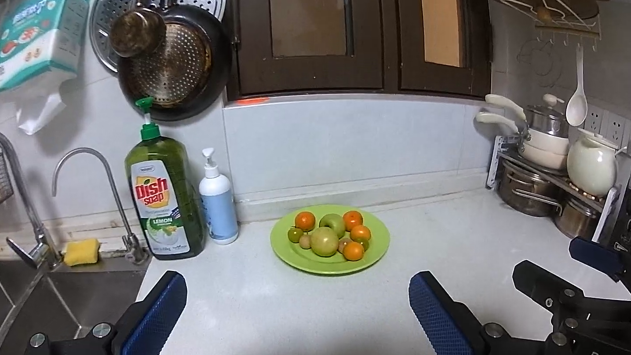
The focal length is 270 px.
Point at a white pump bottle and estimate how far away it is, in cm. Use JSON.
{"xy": [218, 201], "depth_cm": 47.4}
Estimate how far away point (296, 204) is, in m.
0.599
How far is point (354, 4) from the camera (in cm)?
50.2
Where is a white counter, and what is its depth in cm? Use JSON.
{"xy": [301, 338], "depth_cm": 32.0}
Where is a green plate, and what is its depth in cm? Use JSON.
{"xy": [371, 252], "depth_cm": 45.3}
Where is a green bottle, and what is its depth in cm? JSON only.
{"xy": [165, 201], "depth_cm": 41.8}
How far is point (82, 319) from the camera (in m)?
0.354
